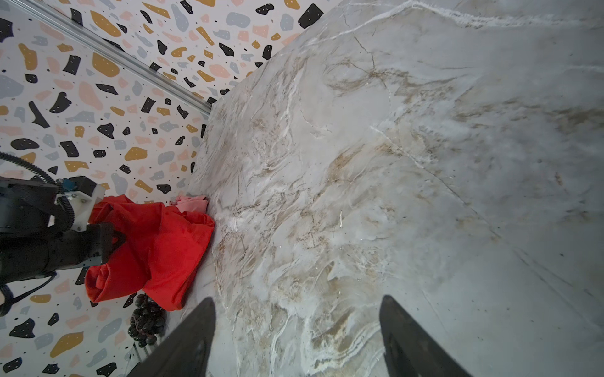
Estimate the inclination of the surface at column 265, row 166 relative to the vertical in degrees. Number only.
90

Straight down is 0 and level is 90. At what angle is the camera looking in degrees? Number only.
47

